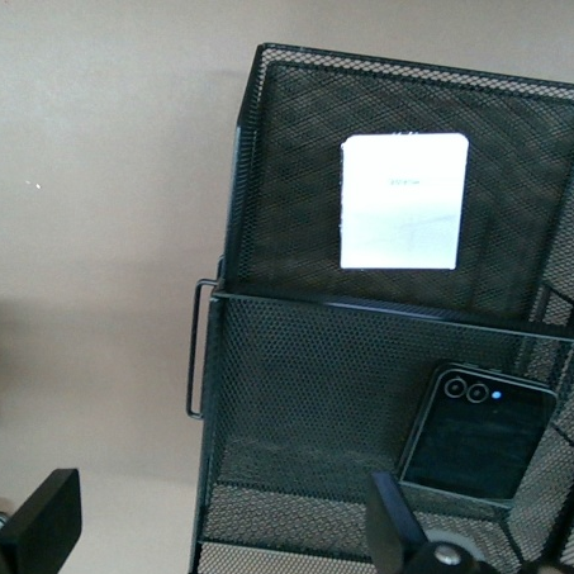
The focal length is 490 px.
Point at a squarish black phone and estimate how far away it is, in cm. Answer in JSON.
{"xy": [478, 435], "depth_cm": 29.0}
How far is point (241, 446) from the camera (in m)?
0.444
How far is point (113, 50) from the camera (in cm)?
36.4
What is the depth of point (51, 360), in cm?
44.8
